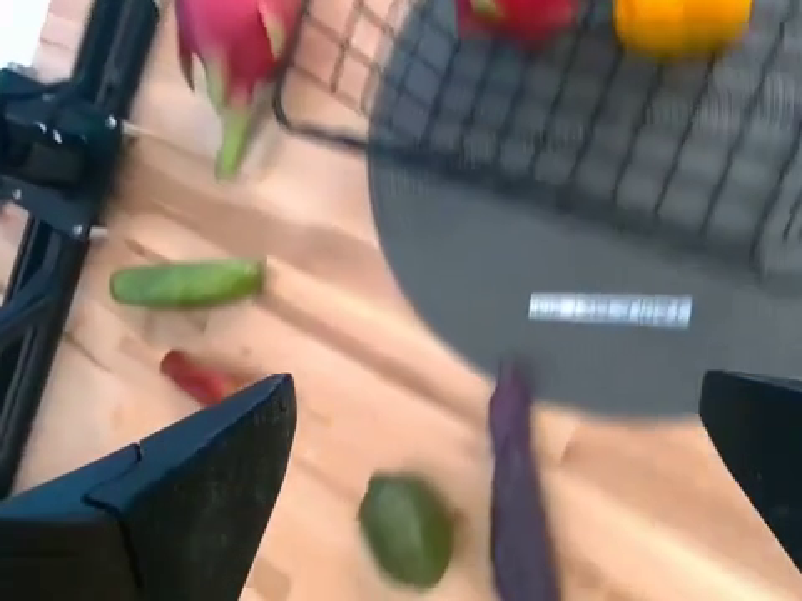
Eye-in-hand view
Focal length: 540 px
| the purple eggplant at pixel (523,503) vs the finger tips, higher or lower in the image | lower |
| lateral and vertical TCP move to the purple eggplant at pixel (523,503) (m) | right 0.033 / down 0.174 |
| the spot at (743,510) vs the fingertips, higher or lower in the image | lower |
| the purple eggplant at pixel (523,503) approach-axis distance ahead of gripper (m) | 0.169 |
